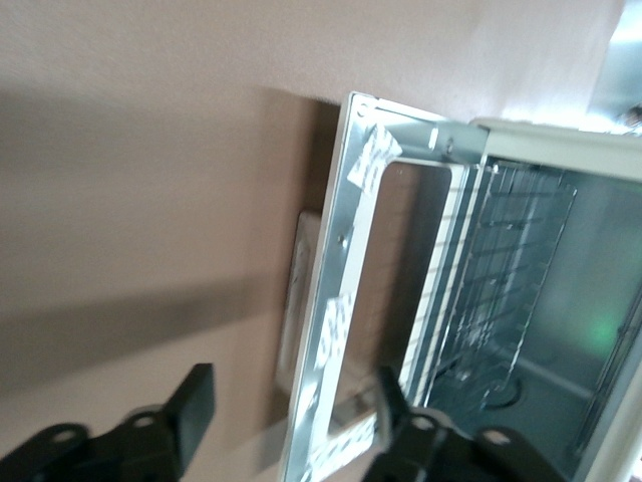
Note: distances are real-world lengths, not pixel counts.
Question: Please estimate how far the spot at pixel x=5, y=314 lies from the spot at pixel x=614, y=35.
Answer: about 803 mm

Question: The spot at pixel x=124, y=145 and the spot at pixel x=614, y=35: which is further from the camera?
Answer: the spot at pixel x=614, y=35

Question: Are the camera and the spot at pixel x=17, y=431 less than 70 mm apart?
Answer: no

